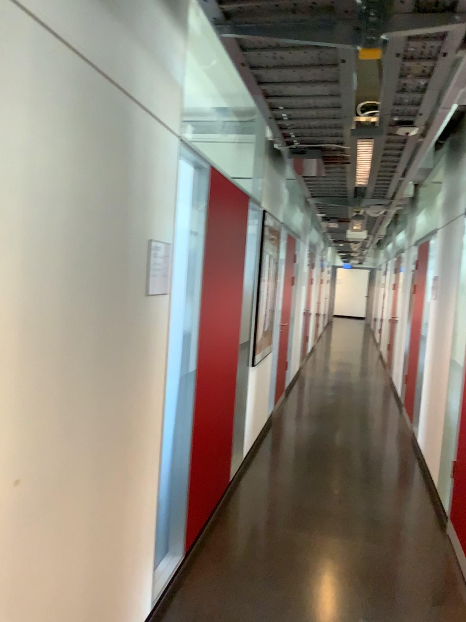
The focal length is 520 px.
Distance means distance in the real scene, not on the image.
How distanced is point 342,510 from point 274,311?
191 cm

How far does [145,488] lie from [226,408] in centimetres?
139

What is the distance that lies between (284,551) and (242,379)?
125 centimetres

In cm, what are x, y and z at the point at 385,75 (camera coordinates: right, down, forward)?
(54, -80, 182)

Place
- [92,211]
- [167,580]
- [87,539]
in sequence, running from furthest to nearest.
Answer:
[167,580], [87,539], [92,211]

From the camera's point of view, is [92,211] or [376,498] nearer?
[92,211]

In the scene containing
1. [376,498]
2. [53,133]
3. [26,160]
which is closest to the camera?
[26,160]

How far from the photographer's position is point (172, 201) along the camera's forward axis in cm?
219

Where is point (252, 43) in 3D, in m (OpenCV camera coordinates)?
(0.06, -0.80, 1.59)

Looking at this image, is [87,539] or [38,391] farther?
[87,539]

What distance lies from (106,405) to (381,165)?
2378mm

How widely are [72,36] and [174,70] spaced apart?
751 millimetres

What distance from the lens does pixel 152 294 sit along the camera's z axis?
78.9 inches

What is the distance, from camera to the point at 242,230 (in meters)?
3.47

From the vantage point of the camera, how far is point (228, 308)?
3.32 meters

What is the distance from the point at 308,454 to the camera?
181 inches

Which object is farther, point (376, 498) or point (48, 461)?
point (376, 498)

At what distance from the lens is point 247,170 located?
4.00 m

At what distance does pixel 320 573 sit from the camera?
2791 millimetres

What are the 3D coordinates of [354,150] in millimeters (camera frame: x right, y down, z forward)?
(684, -858, 2893)

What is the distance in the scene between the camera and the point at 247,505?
3551 mm

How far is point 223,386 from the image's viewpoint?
3.31m

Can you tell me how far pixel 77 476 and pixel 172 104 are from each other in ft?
4.62
